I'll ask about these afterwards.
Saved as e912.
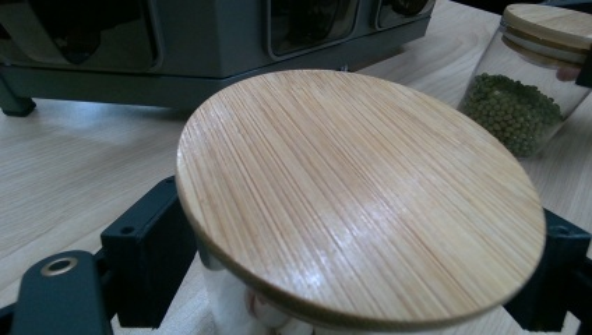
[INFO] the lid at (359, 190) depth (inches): 2.2
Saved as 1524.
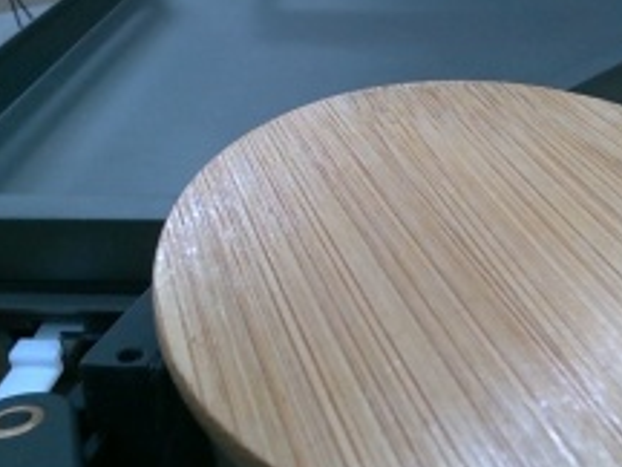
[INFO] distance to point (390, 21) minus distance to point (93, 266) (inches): 4.9
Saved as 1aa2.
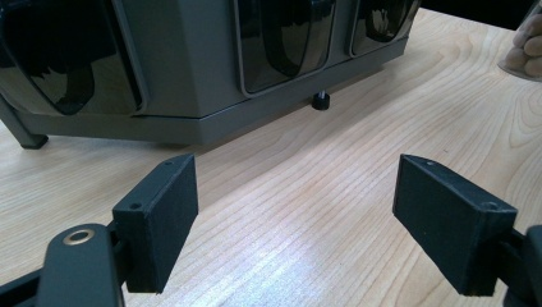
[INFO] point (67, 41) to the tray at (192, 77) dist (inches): 2.3
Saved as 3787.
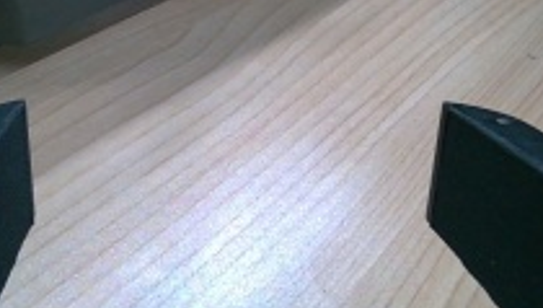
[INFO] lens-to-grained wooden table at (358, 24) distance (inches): 8.6
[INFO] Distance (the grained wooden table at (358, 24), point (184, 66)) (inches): 2.8
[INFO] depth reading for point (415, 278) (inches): 5.9
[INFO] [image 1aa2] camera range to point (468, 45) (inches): 14.6
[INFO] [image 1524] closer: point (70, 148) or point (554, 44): point (70, 148)
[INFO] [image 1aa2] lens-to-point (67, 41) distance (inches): 5.0
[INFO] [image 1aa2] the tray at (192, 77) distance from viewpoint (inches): 5.9
